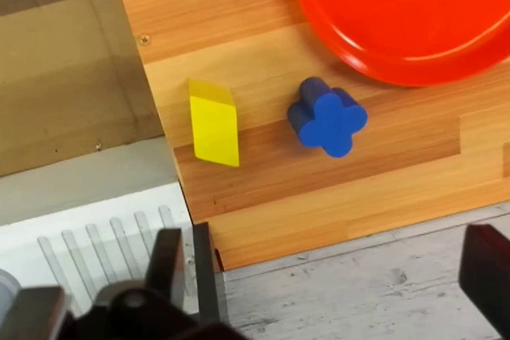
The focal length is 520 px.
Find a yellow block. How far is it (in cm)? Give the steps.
Position in the image: (216, 128)
Edges: (191, 124), (237, 121)
Size in the image = √((237 − 191)² + (124 − 121)²) = 46 px
Actual size ≈ 2.7 cm
Distance from the camera = focal length × actual size / size in the image = 520 × 2.7 / 46 = 30.5 cm
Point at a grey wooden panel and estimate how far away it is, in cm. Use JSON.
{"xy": [364, 301], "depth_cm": 34.2}
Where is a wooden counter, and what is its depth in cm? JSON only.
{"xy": [406, 139], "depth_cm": 36.4}
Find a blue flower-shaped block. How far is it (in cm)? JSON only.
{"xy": [328, 119], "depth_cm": 30.8}
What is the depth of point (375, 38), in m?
0.33
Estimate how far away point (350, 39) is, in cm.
32.6
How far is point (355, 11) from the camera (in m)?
0.32
